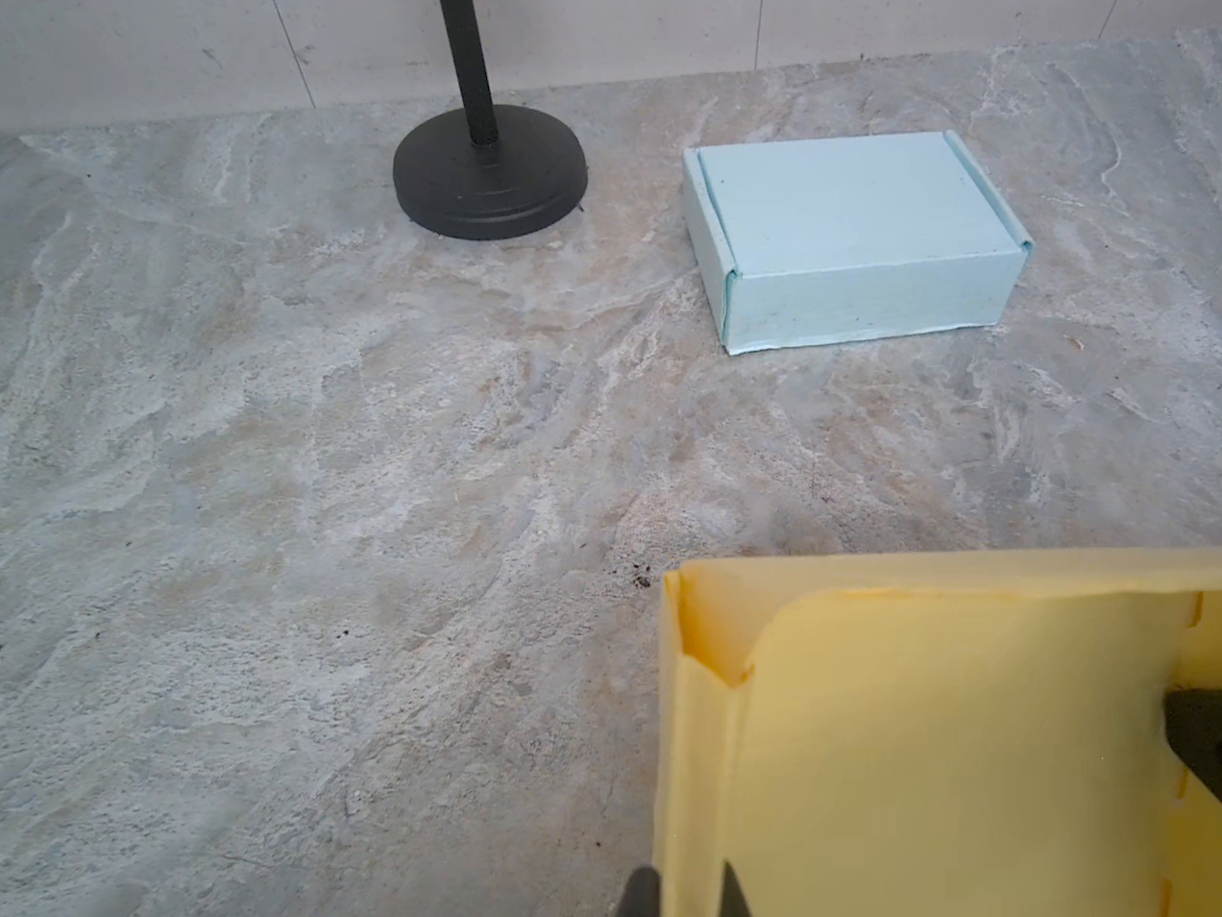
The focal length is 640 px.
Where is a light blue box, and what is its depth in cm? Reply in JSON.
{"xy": [868, 236], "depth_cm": 31.6}
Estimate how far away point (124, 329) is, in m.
0.328
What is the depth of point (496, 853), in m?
0.209
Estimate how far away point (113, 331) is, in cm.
32.6
